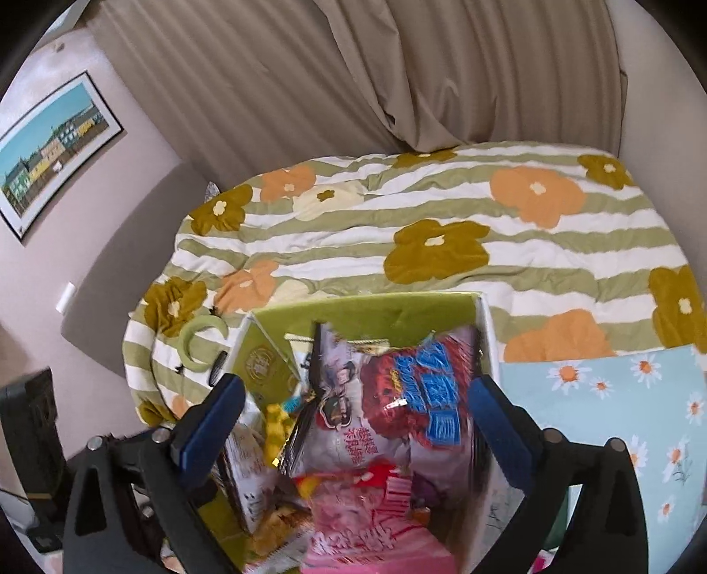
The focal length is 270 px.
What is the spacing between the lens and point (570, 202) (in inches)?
20.35

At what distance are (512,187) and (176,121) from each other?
58.28 inches

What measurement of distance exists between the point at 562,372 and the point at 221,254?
982mm

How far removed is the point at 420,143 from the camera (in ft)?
2.80

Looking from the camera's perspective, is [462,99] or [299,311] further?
[462,99]

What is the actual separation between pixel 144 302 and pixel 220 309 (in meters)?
0.28

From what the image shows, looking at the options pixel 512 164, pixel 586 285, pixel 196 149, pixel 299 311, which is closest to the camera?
pixel 299 311

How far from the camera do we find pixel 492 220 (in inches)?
23.36

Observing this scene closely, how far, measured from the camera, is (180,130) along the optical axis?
3.124 ft

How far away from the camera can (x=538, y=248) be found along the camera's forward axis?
497 millimetres

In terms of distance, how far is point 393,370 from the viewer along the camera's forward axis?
14.2cm

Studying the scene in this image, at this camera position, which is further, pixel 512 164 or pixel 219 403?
pixel 512 164

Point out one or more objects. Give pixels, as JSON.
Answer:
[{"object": "green box", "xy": [371, 311]}, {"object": "Sponge Crunch bag", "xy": [398, 397]}]

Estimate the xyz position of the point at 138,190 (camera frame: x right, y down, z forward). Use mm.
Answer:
(-988, -505, 869)

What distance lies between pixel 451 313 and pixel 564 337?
36.2 cm

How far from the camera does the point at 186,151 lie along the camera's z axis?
105.2 centimetres

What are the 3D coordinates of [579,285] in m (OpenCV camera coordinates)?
(0.470, -0.031, 0.423)

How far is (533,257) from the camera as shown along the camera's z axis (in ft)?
1.62
